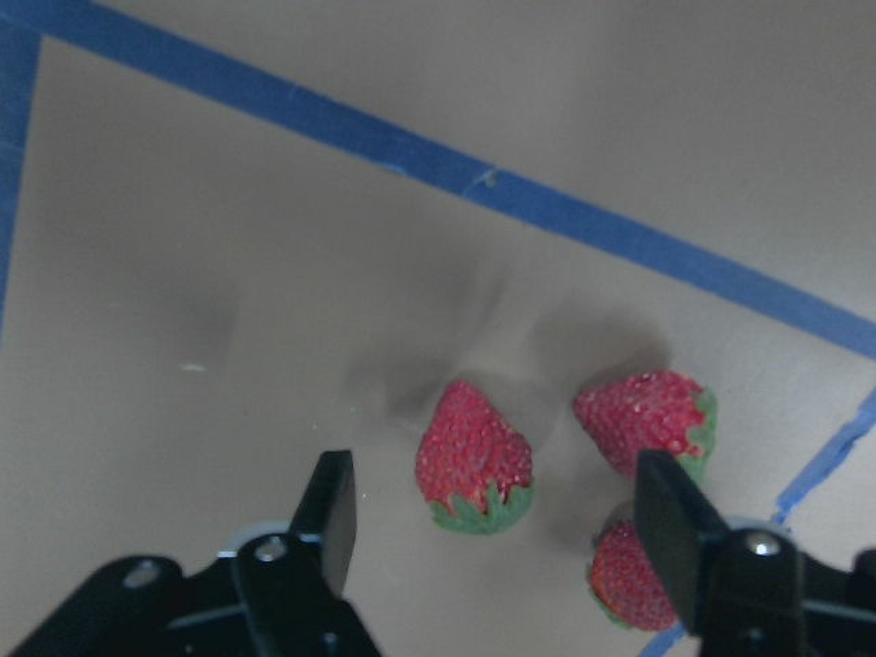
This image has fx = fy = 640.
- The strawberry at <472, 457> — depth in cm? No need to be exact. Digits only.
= 16
